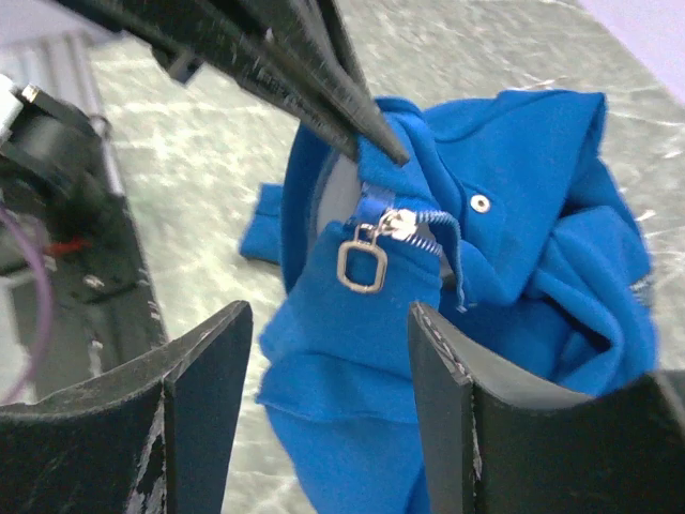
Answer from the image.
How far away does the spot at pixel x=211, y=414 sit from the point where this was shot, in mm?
102mm.

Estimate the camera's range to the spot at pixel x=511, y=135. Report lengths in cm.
The camera is 43.8cm from the spot at pixel x=511, y=135.

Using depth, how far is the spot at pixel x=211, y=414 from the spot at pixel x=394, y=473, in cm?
Close to 17.5cm.

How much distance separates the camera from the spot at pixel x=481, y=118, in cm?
Maybe 48.1cm.

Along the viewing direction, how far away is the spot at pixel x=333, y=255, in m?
0.173m.

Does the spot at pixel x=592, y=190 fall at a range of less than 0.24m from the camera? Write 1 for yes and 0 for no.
0

